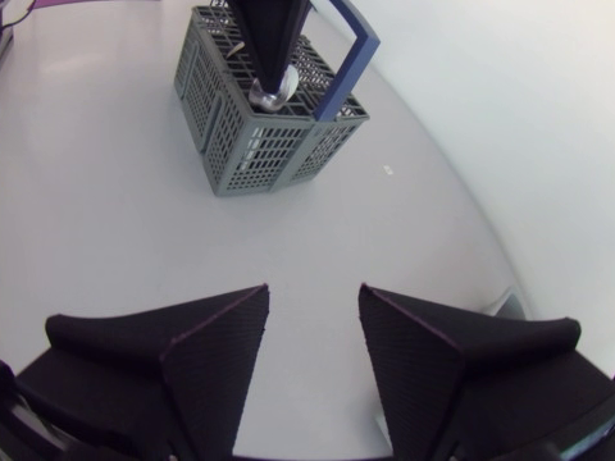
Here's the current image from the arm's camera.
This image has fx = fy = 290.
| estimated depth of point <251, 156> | 26.1cm |
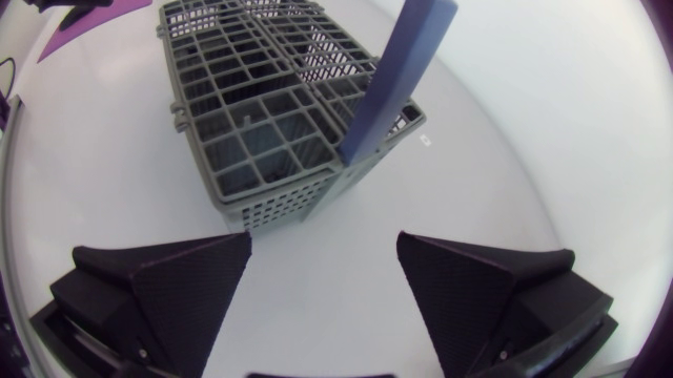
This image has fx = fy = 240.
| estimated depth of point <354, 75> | 16.0cm |
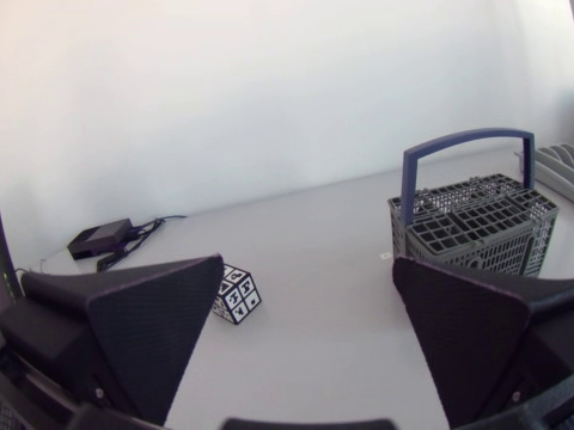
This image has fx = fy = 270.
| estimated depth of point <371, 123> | 71.9cm |
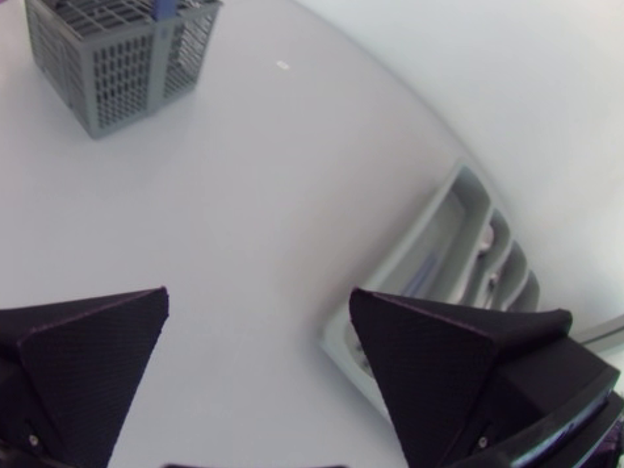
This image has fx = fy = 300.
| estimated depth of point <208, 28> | 22.5cm |
